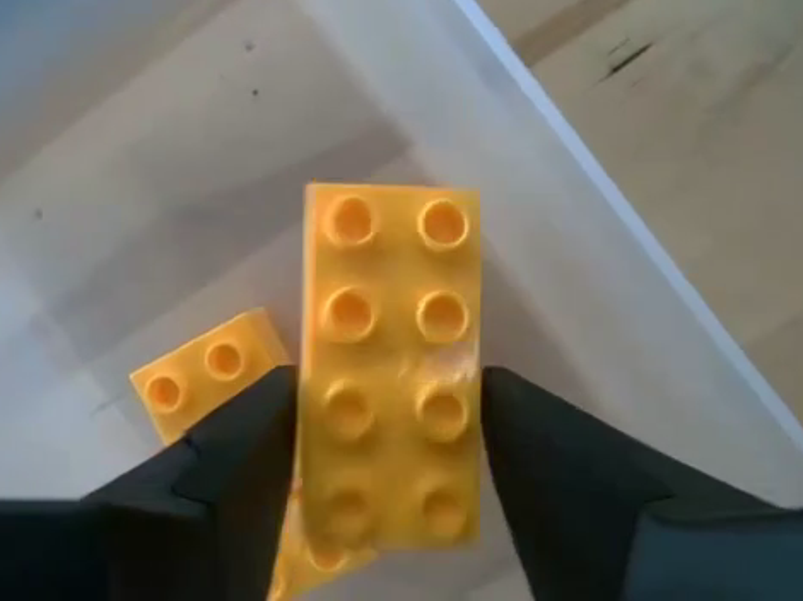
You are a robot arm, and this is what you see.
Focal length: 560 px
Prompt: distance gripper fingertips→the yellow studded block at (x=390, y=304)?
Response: 21 mm

